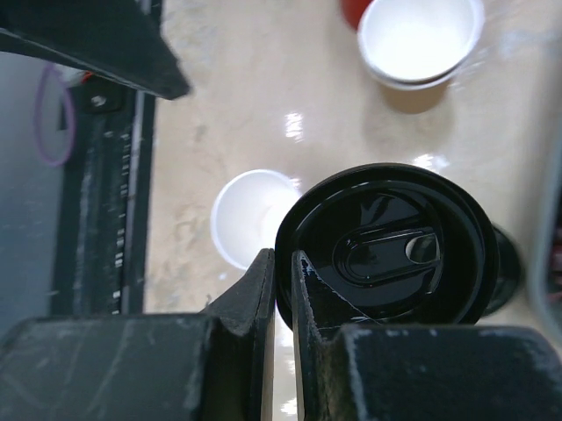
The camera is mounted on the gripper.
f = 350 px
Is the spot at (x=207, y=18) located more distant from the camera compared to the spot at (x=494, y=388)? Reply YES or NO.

YES

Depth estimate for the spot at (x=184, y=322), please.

~3.4 centimeters

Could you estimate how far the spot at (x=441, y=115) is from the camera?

~35.4 centimeters

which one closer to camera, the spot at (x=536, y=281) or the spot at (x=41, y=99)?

the spot at (x=536, y=281)

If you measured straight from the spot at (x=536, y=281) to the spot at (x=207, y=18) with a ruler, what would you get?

~47.8 centimeters

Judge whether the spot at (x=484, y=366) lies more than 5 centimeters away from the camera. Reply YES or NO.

NO

